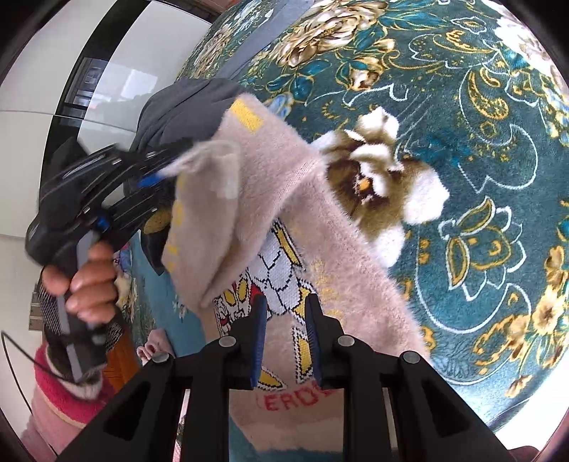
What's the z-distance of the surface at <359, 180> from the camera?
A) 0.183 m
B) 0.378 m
A

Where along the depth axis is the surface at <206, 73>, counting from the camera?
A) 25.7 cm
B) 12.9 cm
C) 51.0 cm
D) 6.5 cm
C

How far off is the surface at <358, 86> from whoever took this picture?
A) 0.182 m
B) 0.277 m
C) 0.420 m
A

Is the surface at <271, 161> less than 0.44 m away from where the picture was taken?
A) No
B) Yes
B

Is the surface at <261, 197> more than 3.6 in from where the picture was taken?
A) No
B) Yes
B

